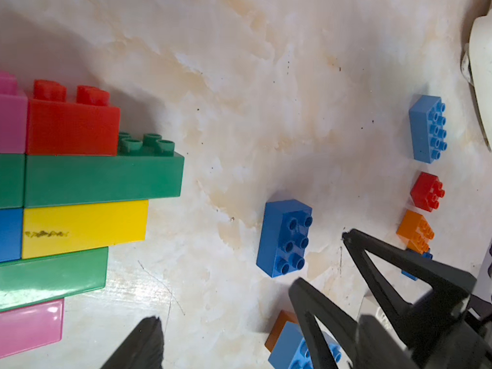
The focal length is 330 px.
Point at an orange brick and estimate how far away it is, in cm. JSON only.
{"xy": [272, 339], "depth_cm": 27.1}
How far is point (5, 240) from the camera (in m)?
0.119
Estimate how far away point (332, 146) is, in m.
0.273
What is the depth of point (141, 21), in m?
0.158
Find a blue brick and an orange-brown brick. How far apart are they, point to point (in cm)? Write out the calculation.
Blue brick: at (288, 216), depth: about 23.2 cm
Orange-brown brick: at (415, 232), depth: about 37.3 cm
Gap in the image plane: about 16.5 cm
Depth gap = 37.3 - 23.2 = 14.1 cm
Total distance = sqrt(gap in the image plane^2 + depth gap^2) = sqrt(16.5^2 + 14.1^2) = 21.7 cm
